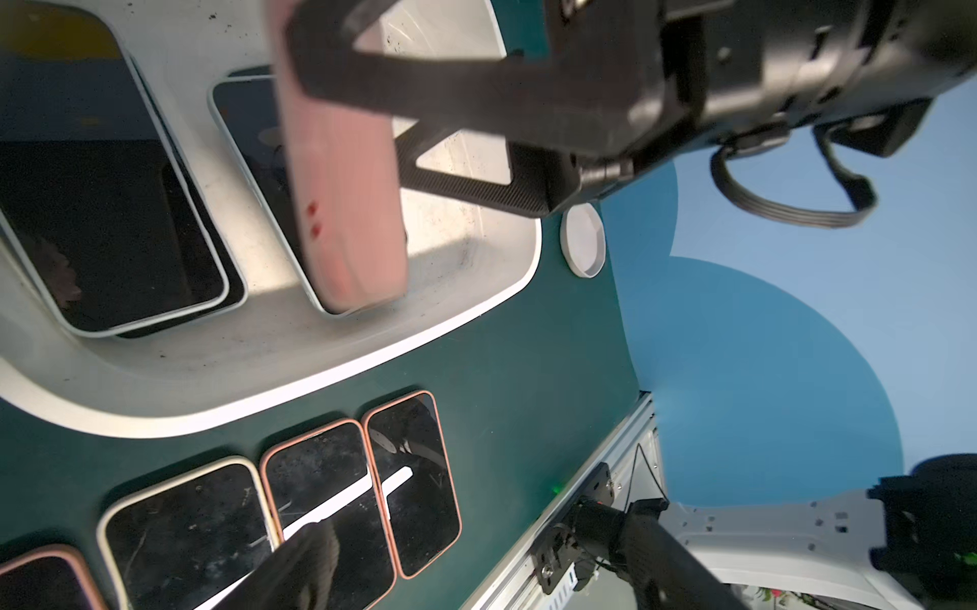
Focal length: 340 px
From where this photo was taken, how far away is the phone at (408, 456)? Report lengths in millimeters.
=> 314mm
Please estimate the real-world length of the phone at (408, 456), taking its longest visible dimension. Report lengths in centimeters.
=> 15.2cm
